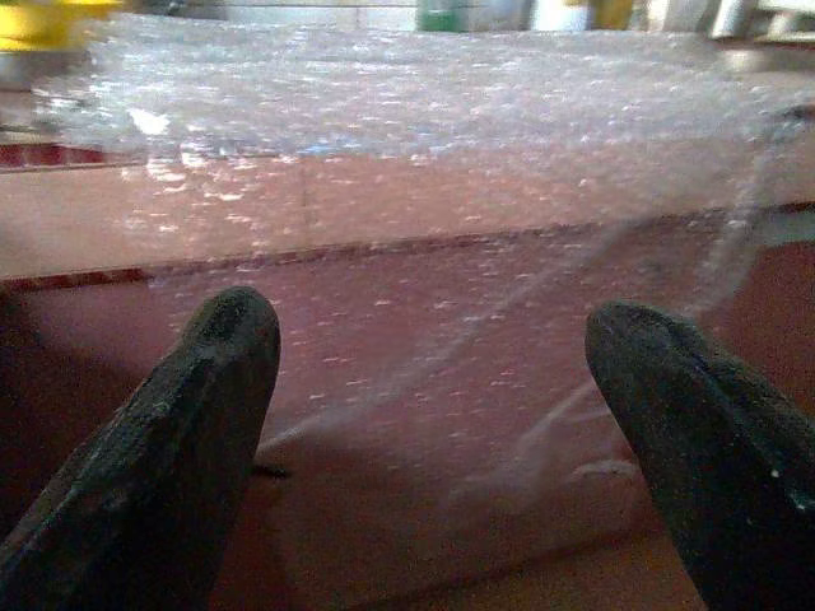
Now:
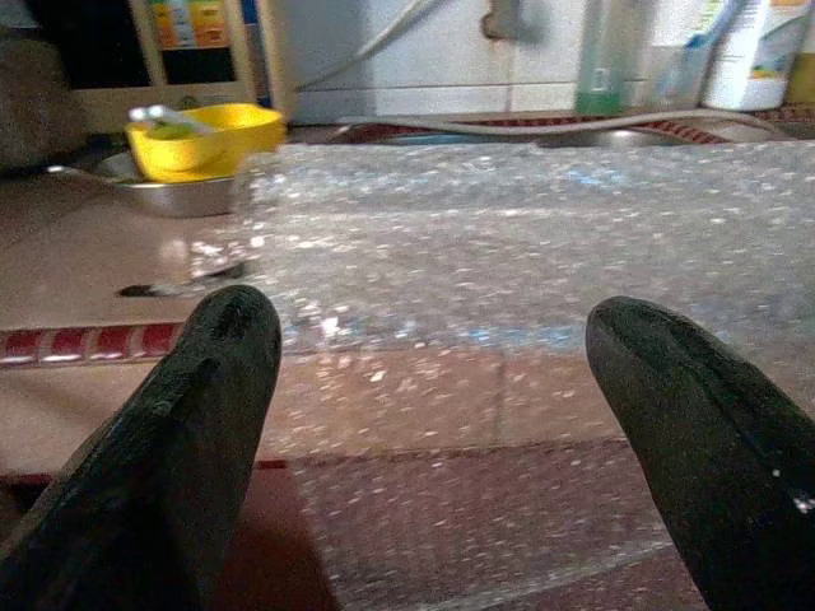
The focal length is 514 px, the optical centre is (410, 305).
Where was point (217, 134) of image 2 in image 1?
[52, 5]
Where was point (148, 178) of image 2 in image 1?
out of view
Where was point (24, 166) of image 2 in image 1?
out of view
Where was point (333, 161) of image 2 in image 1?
[165, 29]
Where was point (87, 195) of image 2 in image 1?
out of view
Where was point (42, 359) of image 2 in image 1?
out of view
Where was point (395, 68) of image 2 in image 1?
out of view
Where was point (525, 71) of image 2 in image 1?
out of view
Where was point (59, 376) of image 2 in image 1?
out of view
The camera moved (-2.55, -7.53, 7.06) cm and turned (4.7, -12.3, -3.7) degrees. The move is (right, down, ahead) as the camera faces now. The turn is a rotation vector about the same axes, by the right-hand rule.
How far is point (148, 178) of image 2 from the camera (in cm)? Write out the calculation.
Match in image 1: out of view, so can't triangulate
Depth ≈ 35.6 cm
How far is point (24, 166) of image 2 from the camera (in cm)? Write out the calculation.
Match in image 1: out of view, so can't triangulate
Depth ≈ 46.9 cm
